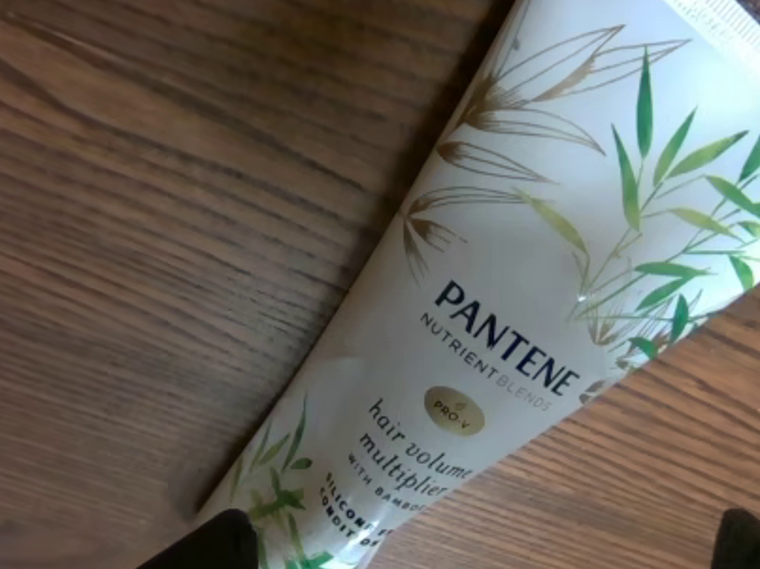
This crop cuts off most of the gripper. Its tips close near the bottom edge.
Where do I need to move, side to side and up and down, to be pointing at the white Pantene tube at (647, 164)?
Answer: 3.2 cm right, then 5.0 cm up
How far should I advance the hand so its fingertips are level with the white Pantene tube at (647, 164)?
Answer: 3.9 cm
